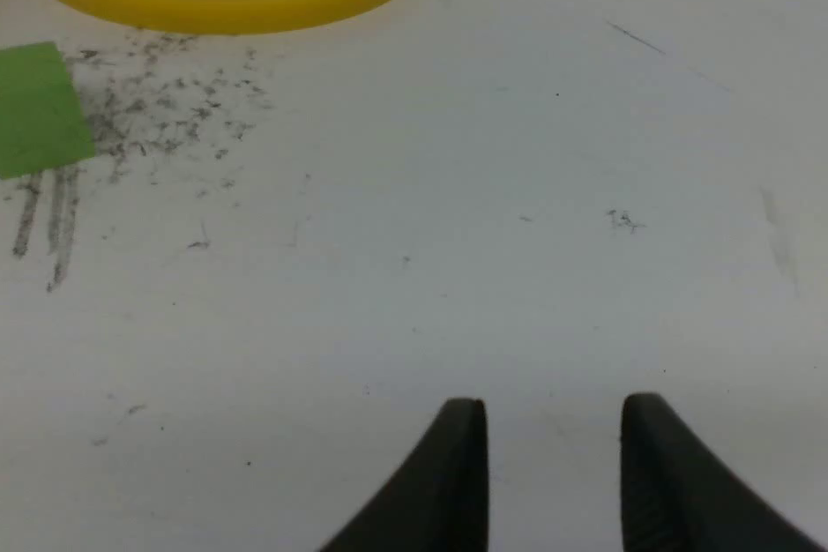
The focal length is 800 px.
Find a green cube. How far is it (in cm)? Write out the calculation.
Location: (23, 106)
Endpoints: (4, 48), (44, 170)
Apparent size = sqrt((44 - 4)**2 + (170 - 48)**2) = 128 px
Physical size ~ 4.1 cm
Depth = focal length * physical size / apparent size = 800 * 4.1 / 128 = 25.6 cm
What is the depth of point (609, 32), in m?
0.386
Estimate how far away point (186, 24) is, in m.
0.340
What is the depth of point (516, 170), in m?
0.307
